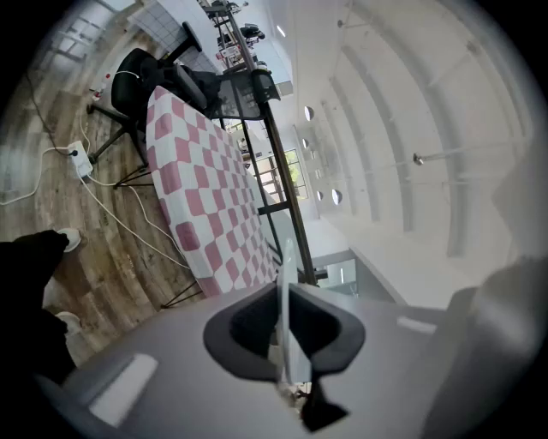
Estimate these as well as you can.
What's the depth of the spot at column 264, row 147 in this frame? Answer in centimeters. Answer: The depth is 594.2 centimeters.
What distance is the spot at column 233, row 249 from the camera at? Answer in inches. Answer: Estimated at 20.2 inches.
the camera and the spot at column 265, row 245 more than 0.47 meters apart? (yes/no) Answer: yes
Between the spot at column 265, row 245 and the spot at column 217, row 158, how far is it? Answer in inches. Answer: About 24.6 inches.
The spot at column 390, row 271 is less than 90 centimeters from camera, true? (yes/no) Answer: no
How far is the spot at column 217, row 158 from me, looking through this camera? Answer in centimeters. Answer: Roughly 53.2 centimeters from the viewpoint.
